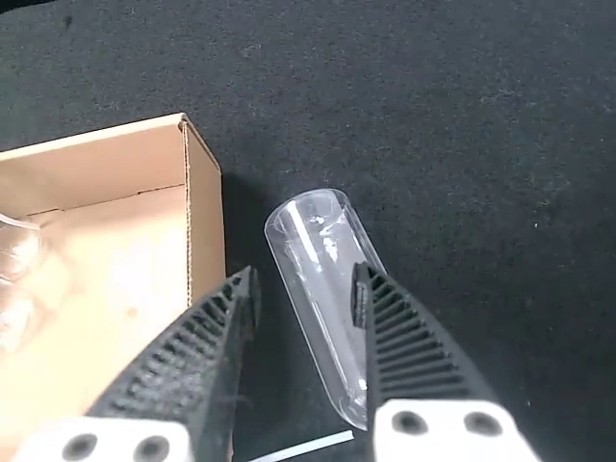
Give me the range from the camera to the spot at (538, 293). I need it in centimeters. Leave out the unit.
18.7
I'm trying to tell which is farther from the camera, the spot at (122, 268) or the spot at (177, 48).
spot at (177, 48)
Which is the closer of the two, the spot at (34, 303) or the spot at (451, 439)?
spot at (451, 439)
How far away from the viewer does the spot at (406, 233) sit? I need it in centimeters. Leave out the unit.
21.1
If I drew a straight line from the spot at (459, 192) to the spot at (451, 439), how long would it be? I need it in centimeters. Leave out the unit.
15.7
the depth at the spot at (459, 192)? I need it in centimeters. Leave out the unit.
21.4
